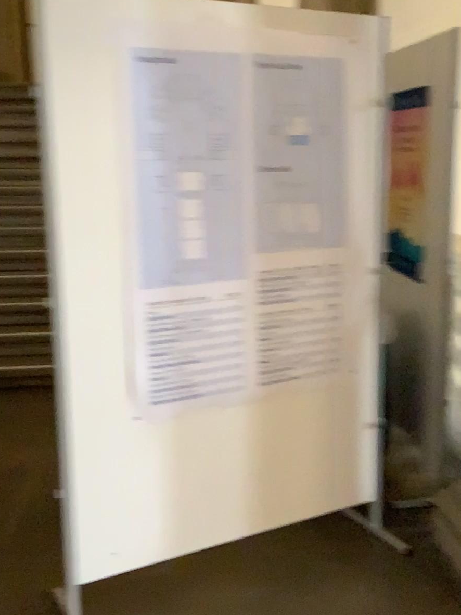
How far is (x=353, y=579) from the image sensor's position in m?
2.88

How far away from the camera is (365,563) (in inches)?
118

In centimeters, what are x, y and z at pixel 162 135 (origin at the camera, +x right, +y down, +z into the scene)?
(-21, -53, 254)

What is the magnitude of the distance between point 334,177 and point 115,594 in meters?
1.60

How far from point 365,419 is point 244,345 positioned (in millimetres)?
638

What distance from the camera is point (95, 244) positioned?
250 cm

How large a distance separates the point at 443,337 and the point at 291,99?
4.51 ft

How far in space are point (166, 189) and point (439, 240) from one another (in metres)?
1.42

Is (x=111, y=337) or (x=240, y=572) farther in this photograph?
(x=240, y=572)

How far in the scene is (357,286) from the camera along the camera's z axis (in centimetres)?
297

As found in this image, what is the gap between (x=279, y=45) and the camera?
2.68m

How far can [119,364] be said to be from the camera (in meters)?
2.60

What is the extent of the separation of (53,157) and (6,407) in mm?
2935

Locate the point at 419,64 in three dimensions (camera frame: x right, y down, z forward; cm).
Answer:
(93, -120, 404)

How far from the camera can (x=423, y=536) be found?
3181 millimetres

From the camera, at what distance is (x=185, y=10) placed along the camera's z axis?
2545 millimetres

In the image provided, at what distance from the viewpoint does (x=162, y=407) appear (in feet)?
8.79

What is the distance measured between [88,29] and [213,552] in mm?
1860

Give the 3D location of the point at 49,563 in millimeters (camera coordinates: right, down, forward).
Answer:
(-659, 934, 3036)
